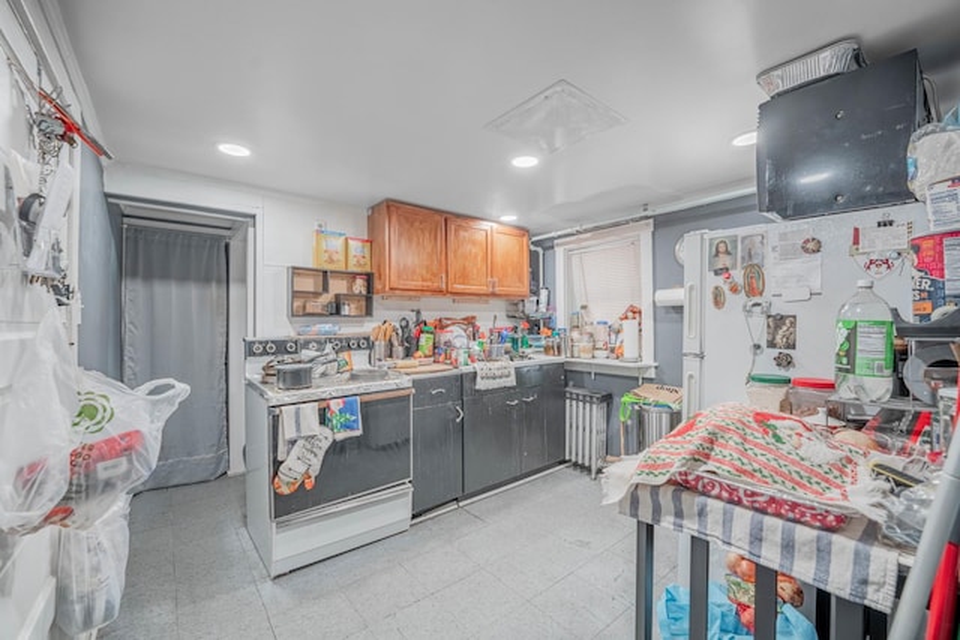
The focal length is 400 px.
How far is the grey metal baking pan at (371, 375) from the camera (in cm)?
268.9
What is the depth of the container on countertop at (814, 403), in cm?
132.5
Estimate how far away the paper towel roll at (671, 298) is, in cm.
313.1
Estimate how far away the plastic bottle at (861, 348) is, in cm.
104.0
